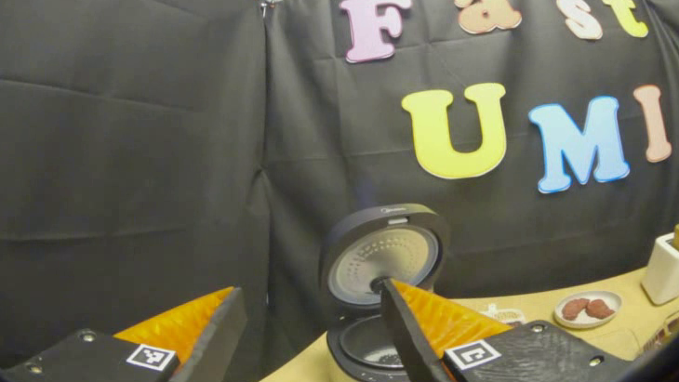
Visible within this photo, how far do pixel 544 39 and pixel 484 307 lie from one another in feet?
3.418

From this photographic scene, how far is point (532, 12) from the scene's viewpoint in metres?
0.765

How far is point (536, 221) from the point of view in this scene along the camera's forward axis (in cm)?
80.8

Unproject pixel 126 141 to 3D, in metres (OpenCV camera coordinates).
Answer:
(-0.592, -0.129, 0.664)

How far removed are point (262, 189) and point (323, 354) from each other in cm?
73.5

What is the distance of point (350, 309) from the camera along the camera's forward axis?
0.542 m

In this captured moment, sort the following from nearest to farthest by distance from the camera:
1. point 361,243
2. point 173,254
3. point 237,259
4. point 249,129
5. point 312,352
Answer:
1. point 361,243
2. point 312,352
3. point 173,254
4. point 237,259
5. point 249,129

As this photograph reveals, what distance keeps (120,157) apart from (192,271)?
454mm

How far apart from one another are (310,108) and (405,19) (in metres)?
0.563

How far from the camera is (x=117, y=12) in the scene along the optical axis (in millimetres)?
563

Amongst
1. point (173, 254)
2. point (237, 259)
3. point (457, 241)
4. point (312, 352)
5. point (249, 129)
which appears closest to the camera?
point (312, 352)

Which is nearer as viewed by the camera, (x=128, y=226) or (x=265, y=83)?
(x=128, y=226)

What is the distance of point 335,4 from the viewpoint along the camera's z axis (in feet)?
3.496

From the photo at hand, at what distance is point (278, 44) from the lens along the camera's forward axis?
116.0 centimetres

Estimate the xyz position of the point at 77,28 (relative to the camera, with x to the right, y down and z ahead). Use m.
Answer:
(-0.735, -0.472, 0.456)

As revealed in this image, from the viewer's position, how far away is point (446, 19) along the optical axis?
895mm

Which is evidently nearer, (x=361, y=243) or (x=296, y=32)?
(x=361, y=243)

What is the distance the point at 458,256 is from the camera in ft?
2.948

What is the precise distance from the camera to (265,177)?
3.763 feet

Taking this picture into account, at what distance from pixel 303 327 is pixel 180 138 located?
96.2 cm

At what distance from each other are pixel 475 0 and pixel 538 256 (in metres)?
1.090

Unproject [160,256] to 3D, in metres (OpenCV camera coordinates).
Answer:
(-0.511, 0.246, 0.741)

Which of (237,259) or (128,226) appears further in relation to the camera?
(237,259)
